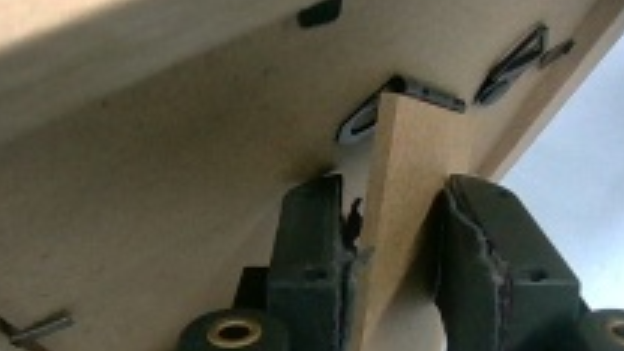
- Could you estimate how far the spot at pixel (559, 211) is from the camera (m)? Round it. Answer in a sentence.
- The spot at pixel (559, 211) is at a depth of 0.17 meters.
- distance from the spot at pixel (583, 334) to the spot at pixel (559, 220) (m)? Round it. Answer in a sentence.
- The spot at pixel (583, 334) and the spot at pixel (559, 220) sit about 0.11 meters from each other.
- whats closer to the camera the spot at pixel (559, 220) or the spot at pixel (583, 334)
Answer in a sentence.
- Comparing the spot at pixel (559, 220) and the spot at pixel (583, 334), the smaller distance from the camera belongs to the spot at pixel (583, 334).
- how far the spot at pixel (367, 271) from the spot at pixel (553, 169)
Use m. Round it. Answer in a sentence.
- The segment joining the spot at pixel (367, 271) and the spot at pixel (553, 169) has a length of 0.12 meters.
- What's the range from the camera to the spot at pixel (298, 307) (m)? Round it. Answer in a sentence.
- From the look of it, the spot at pixel (298, 307) is 0.07 meters from the camera.
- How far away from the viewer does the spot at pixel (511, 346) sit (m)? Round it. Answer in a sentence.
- The spot at pixel (511, 346) lies at roughly 0.07 meters from the camera.
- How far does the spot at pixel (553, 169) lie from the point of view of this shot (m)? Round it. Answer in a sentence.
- The scene depth at the spot at pixel (553, 169) is 0.18 meters.
